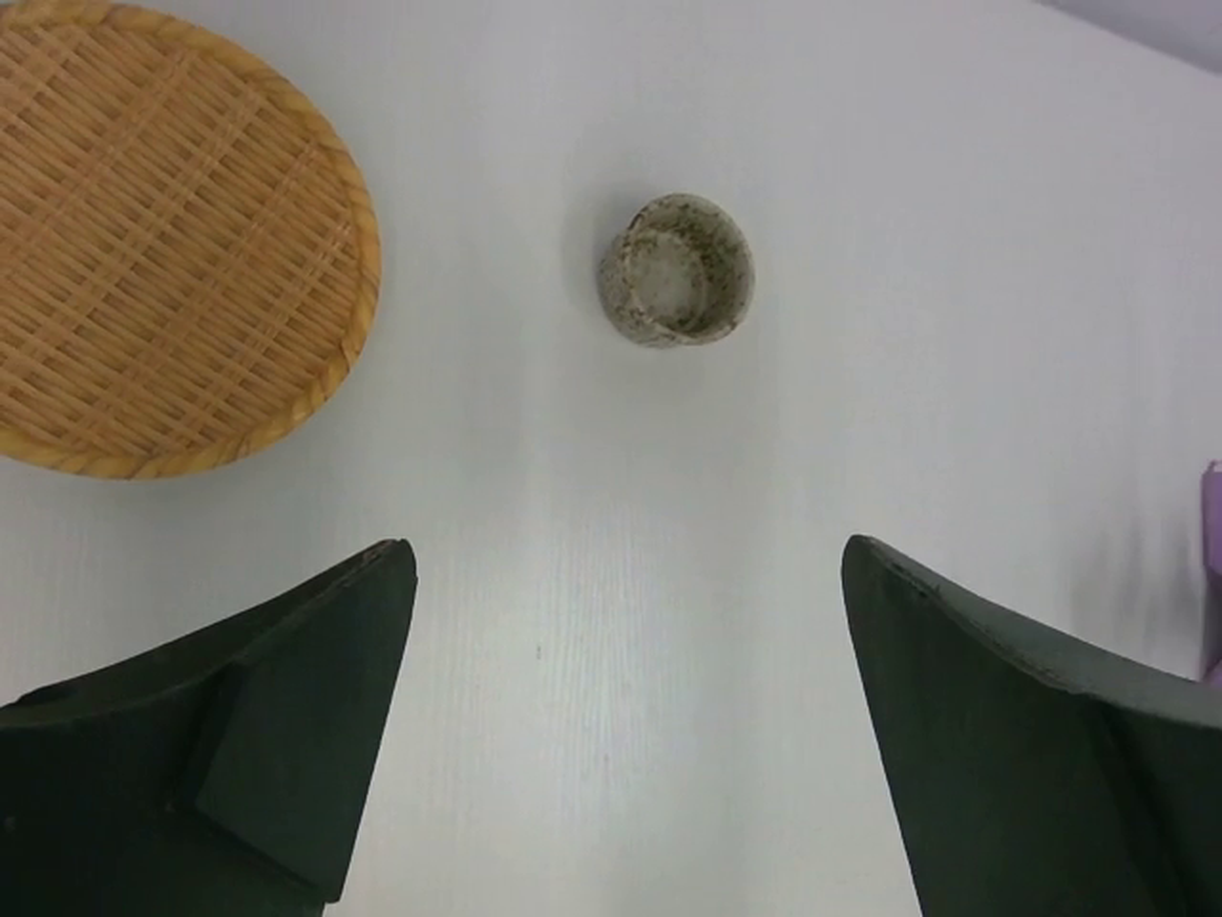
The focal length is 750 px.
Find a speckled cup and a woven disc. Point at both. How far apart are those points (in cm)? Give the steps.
Speckled cup: pixel (676, 276), depth ≈ 39.2 cm
Woven disc: pixel (188, 230), depth ≈ 29.6 cm
Offset in the image plane ≈ 20.3 cm
Depth offset = 39.2 − 29.6 = 9.6 cm
Total distance = √(offset in the image plane² + depth offset²) = √(20.3² + 9.6²) = 22.5 cm
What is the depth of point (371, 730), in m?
0.125
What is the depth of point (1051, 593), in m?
0.505
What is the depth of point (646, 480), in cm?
38.3
